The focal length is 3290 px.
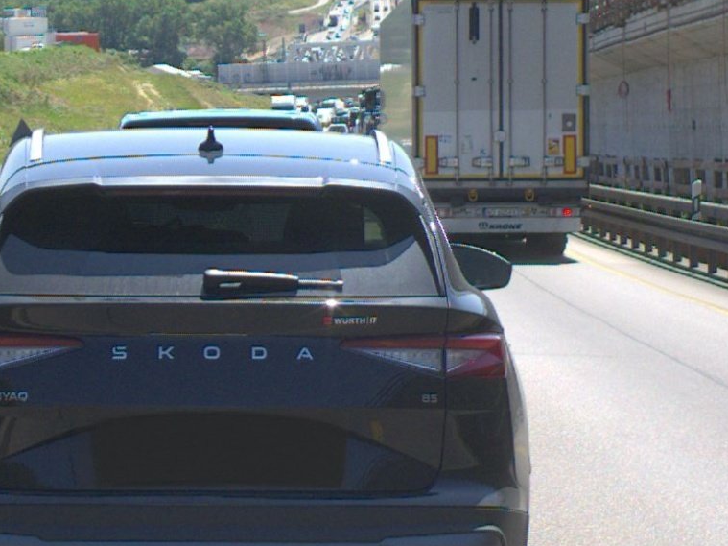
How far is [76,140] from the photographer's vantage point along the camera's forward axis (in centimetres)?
1001

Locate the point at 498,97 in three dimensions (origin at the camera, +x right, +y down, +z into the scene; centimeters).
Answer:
(195, -255, 4799)

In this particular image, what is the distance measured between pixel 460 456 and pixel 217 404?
649 millimetres

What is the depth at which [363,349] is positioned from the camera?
8415mm

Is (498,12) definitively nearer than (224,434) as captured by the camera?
No

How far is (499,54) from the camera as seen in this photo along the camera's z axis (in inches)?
1887

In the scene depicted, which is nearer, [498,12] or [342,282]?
[342,282]

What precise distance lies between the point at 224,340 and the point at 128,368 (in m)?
0.27

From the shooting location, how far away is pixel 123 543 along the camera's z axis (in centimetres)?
837

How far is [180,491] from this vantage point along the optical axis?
27.7 feet

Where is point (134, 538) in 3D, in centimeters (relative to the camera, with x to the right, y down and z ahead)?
(-58, 67, 835)

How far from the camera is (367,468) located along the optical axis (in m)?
8.47

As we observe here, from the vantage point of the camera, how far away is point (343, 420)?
8.45 metres

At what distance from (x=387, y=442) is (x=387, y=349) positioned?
0.24 m

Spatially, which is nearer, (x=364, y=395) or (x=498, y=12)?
(x=364, y=395)

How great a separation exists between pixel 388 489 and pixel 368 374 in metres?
0.32

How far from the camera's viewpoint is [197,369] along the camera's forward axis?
8.42m

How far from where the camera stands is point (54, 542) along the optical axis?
27.6ft

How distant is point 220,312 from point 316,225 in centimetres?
48

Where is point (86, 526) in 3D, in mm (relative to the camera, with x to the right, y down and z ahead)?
(-703, 639, 8331)

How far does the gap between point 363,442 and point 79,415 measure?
730 millimetres
